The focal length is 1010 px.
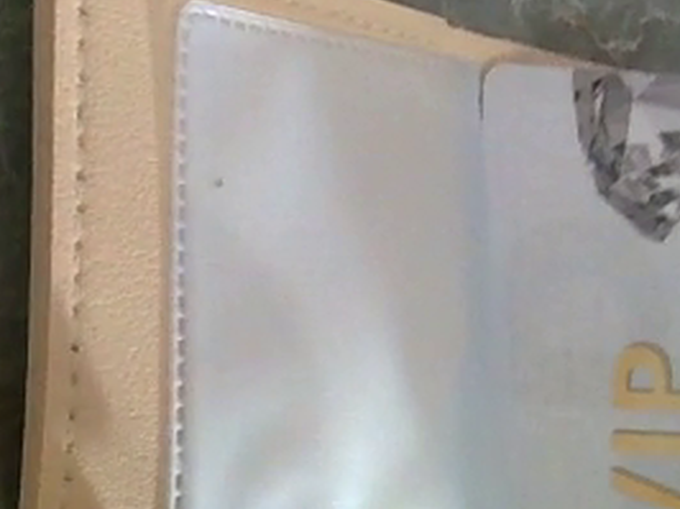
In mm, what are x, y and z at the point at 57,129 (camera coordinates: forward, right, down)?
(85, -24, -11)

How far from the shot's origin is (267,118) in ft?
0.335

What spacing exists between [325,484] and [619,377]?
0.046 metres

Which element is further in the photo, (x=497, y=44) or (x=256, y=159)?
(x=497, y=44)

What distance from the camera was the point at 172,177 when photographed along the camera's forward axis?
93 mm

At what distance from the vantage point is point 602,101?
0.446ft

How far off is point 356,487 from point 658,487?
0.144ft

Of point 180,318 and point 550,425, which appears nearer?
point 180,318

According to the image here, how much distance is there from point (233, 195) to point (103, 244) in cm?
1.6

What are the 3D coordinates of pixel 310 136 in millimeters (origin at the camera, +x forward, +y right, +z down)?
(106, -3, -12)

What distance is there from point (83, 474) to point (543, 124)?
0.076m

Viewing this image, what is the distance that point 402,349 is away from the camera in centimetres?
11.4

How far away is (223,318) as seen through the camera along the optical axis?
0.317 feet

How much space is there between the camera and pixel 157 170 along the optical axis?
0.301 ft

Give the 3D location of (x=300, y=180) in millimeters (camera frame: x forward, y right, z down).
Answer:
(105, -4, -8)

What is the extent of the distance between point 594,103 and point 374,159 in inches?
1.49

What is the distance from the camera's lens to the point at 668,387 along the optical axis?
0.433 feet

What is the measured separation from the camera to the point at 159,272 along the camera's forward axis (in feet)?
0.300

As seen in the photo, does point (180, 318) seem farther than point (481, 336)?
No

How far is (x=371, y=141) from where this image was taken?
113mm

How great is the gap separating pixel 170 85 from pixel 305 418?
0.036 m
